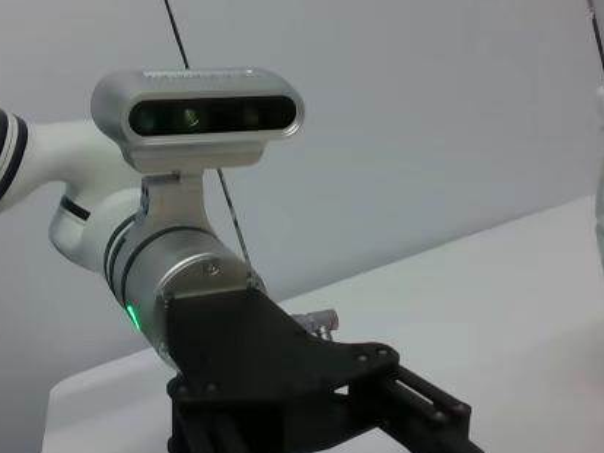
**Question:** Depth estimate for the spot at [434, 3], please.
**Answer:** 872 millimeters

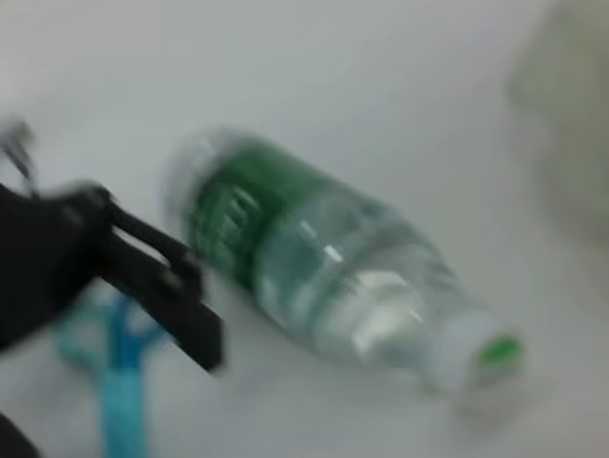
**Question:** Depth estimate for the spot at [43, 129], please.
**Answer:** 664 millimeters

